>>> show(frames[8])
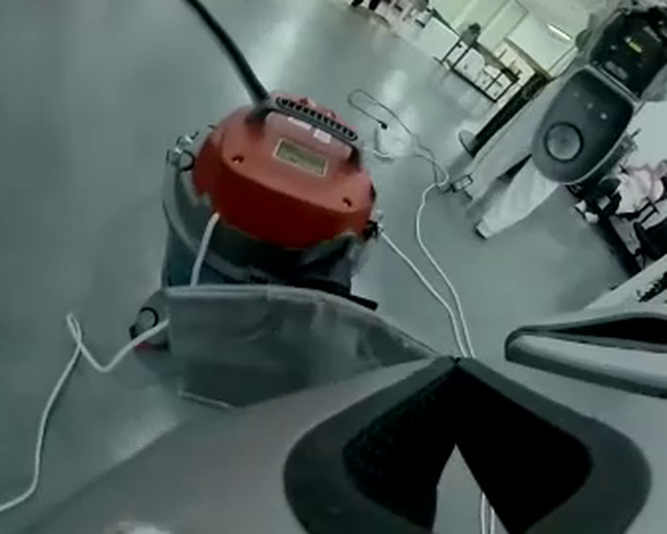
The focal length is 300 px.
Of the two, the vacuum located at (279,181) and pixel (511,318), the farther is pixel (511,318).
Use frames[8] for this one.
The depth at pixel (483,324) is 948 millimeters.
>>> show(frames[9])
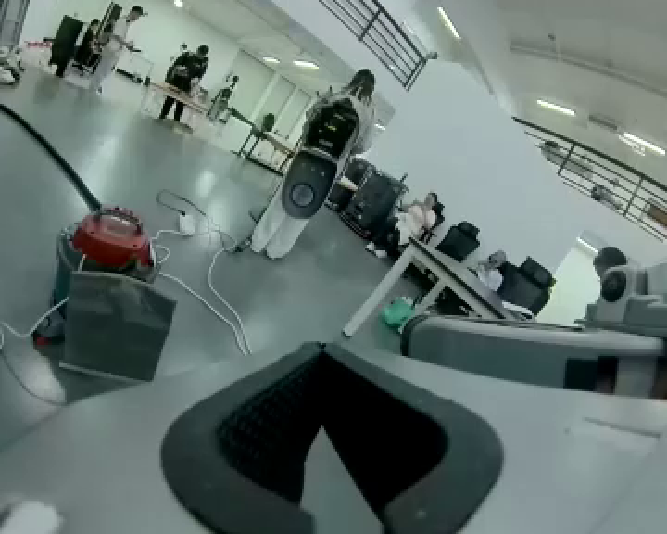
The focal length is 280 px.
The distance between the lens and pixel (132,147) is 2101 millimeters.
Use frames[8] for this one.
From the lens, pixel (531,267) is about 1344 millimeters away.
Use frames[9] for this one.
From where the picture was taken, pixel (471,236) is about 3723 millimeters away.
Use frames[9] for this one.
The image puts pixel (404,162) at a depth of 4526 millimeters.
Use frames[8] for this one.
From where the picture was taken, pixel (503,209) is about 1233 millimeters away.
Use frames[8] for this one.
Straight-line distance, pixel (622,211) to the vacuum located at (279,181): 3610 millimeters.
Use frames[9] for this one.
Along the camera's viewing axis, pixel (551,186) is 3286 millimeters out.
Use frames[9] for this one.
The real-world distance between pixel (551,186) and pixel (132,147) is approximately 5125 millimeters.
